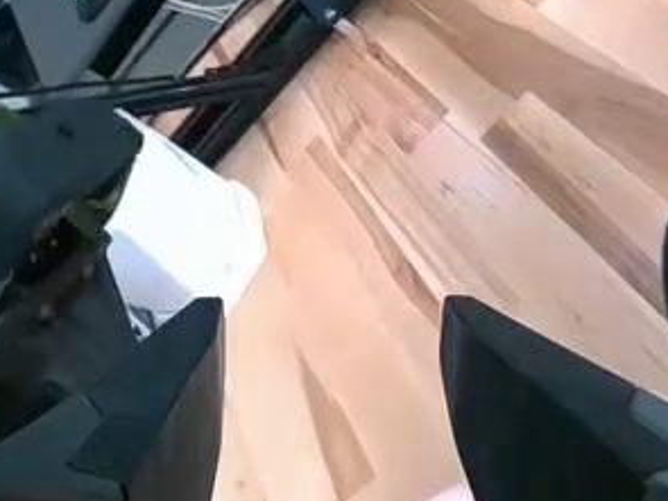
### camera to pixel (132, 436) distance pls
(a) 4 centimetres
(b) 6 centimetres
(b) 6 centimetres

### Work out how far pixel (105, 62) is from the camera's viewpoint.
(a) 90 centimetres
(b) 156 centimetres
(a) 90 centimetres

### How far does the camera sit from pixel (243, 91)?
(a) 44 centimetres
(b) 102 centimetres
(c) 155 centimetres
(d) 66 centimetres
(d) 66 centimetres

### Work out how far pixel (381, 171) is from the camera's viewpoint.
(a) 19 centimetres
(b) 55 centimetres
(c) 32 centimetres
(b) 55 centimetres

